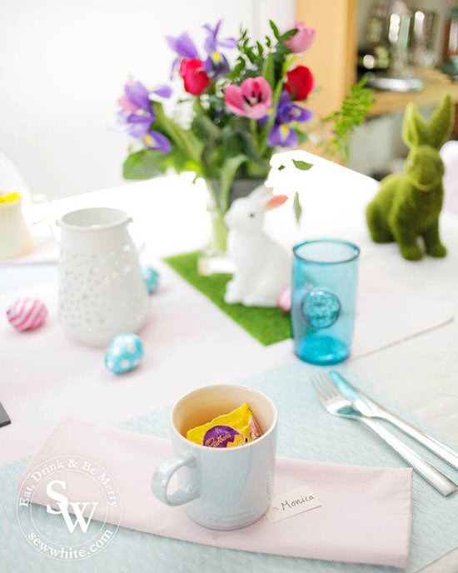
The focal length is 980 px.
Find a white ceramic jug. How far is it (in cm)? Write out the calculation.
Location: (100, 277)
Edges: (93, 207), (105, 344)
Span in pixels = sqrt((105 - 93)^2 + (344 - 207)^2) = 138 px
Actual span: about 15.7 cm
Distance = focal length * actual span / span in pixels = 980 * 15.7 / 138 = 111.5 cm
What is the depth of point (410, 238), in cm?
132.8
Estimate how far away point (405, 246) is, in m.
1.33
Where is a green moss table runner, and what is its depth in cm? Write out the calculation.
Location: (239, 313)
Edges: (169, 256), (286, 338)
Span in pixels = sqrt((286 - 169)^2 + (338 - 256)^2) = 143 px
Actual span: about 17.6 cm
Distance = focal length * actual span / span in pixels = 980 * 17.6 / 143 = 120.6 cm
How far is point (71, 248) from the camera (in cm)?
110.7
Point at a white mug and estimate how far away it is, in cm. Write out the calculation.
Location: (220, 467)
Edges: (213, 527), (226, 384)
Span in pixels = sqrt((226 - 213)^2 + (527 - 384)^2) = 144 px
Actual span: about 12.7 cm
Distance = focal length * actual span / span in pixels = 980 * 12.7 / 144 = 86.4 cm
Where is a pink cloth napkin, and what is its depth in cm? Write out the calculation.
Location: (312, 532)
Edges: (32, 459), (409, 529)
Span in pixels = sqrt((409 - 32)^2 + (529 - 459)^2) = 383 px
Actual span: about 35.0 cm
Distance = focal length * actual span / span in pixels = 980 * 35.0 / 383 = 89.6 cm
